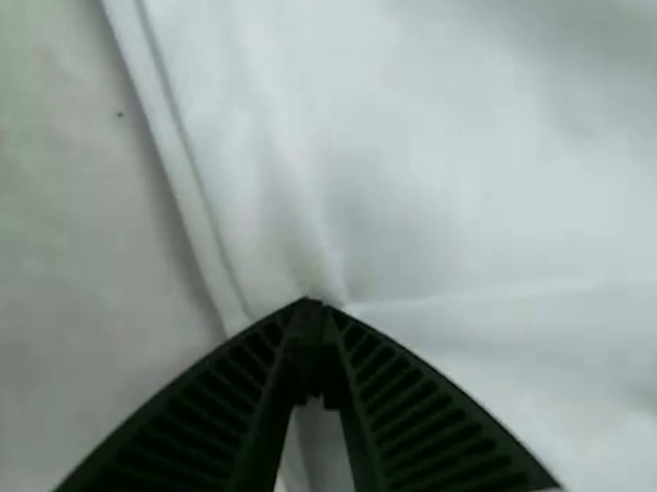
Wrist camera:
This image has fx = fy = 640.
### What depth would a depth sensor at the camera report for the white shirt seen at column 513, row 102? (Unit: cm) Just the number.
12.1

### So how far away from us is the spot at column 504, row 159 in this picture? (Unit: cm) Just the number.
12.2

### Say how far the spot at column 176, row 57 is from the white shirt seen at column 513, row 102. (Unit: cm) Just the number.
6.3

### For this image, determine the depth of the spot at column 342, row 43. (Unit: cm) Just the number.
11.9

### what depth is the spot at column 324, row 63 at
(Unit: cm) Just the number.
12.0

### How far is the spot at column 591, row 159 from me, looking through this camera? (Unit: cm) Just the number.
12.2

